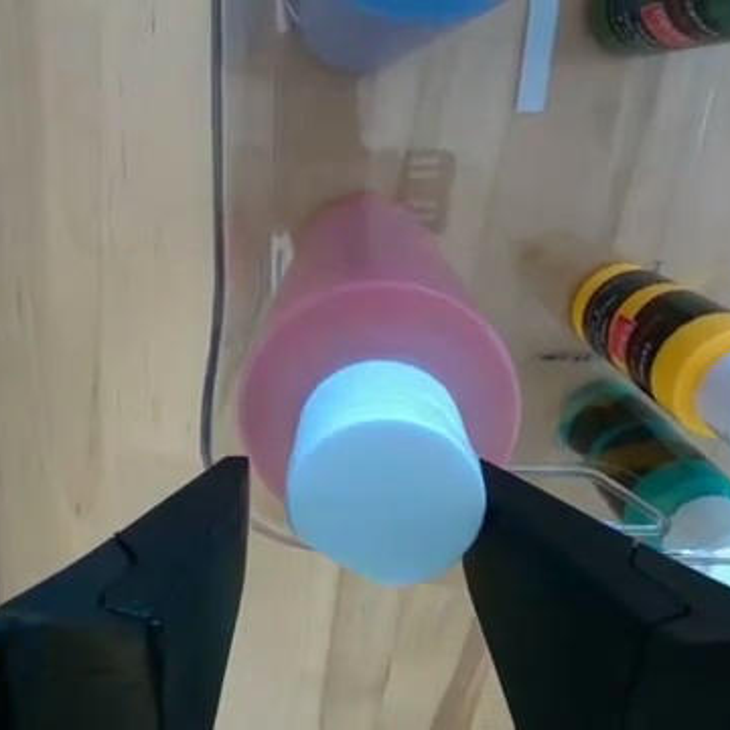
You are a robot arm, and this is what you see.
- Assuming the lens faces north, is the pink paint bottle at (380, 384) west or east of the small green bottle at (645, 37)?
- West
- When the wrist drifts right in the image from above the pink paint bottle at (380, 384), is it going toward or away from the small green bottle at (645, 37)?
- Toward
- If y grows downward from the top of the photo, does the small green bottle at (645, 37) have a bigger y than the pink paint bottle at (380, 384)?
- No
